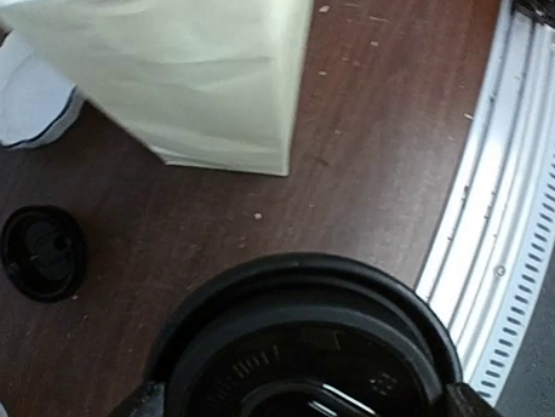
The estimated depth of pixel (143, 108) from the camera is 0.213 metres.
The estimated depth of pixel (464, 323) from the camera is 0.343 metres.
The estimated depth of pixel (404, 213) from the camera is 0.358 metres.
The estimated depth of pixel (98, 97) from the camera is 0.202 metres.
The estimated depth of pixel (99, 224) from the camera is 0.363 metres.
